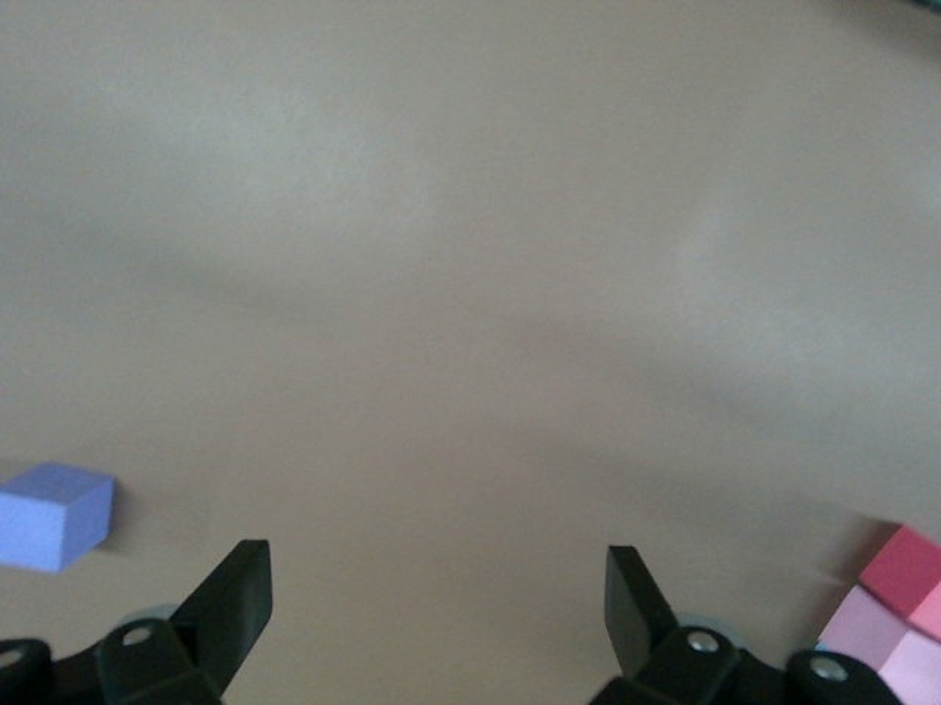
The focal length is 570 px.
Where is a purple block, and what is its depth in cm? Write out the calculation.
Pixel: (56, 514)
Endpoints: (49, 572), (59, 464)
Size in pixels = √((59 - 49)² + (572 - 464)²) = 108 px
Real size ≈ 9.0 cm
Depth = focal length × real size / size in pixels = 570 × 9.0 / 108 = 47.5 cm
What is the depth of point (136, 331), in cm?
46.7
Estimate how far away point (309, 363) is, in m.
0.470
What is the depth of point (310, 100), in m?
0.430
